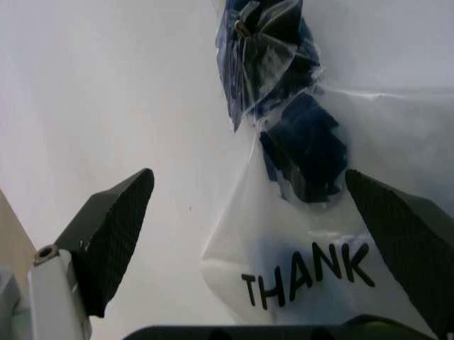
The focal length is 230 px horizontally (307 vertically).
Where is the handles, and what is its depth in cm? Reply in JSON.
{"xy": [273, 49], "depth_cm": 11.4}
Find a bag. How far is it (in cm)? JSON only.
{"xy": [312, 241], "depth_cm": 14.6}
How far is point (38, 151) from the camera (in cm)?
42.7
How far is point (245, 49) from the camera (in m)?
0.12
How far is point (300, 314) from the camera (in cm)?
16.6
